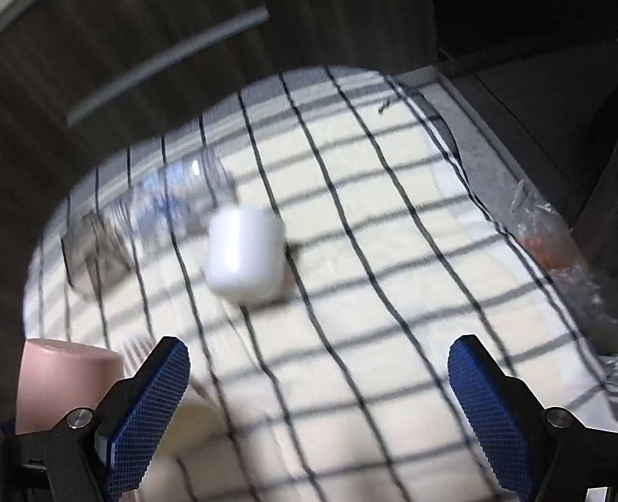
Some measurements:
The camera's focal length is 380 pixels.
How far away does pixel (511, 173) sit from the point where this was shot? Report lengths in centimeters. 75.7 cm
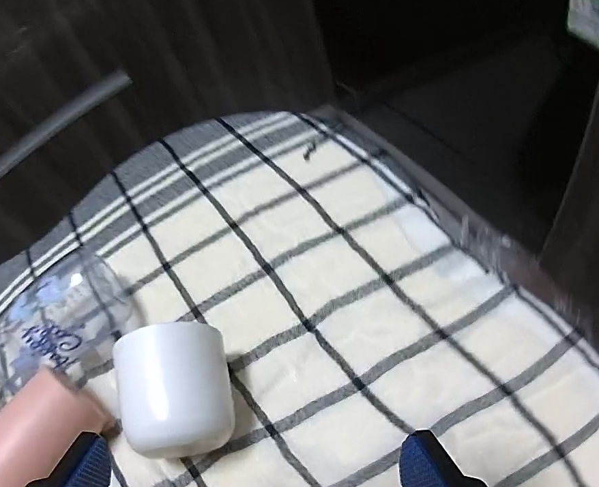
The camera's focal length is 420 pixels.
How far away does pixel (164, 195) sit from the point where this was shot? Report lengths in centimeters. 36.9 cm
